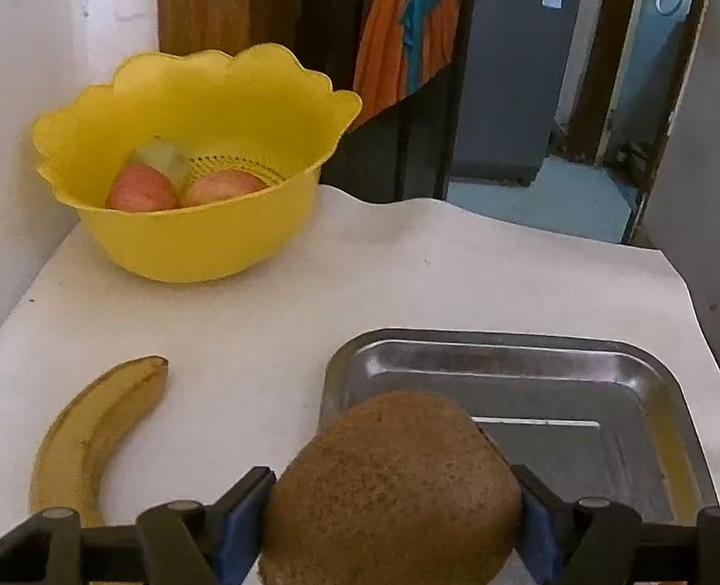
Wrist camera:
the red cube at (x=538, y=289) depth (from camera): Not visible.
extra depth of the point at (x=575, y=58) over the point at (x=410, y=149): 37in.
far object the steel tray at (x=655, y=375) vs the point at (x=59, y=283): The point at (x=59, y=283).
the kiwi at (x=396, y=511) distance from viewpoint: 4in.
the yellow scalloped bowl at (x=198, y=244) ↔ the point at (x=333, y=143) distance: 4in.
